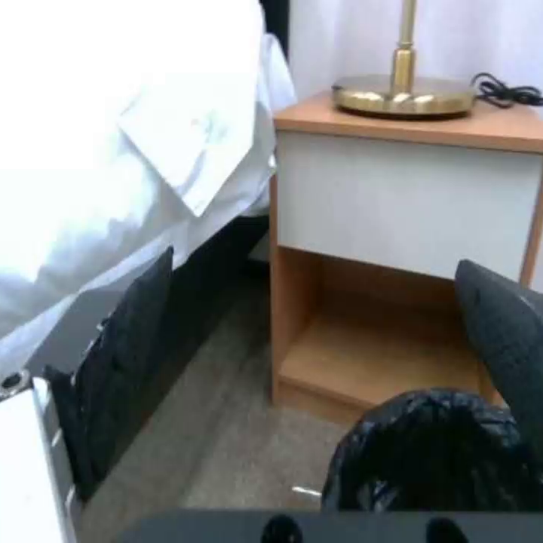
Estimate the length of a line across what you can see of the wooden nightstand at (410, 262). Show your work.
Real span ≈ 39.2 cm
Edges: (271, 255), (533, 269)
Span in pixels = sqrt((533 - 271)^2 + (269 - 255)^2) = 262 px
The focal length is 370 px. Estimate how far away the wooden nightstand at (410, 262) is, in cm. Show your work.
Distance from the camera = focal length * real span / span in pixels = 370 * 39.2 / 262 = 55.4 cm
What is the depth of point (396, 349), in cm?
76.5
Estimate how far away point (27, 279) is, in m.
0.28
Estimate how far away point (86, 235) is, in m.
0.31
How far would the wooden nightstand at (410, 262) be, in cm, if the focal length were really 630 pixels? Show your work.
Distance from the camera = focal length * real span / span in pixels = 630 * 39.2 / 262 = 94.3 cm
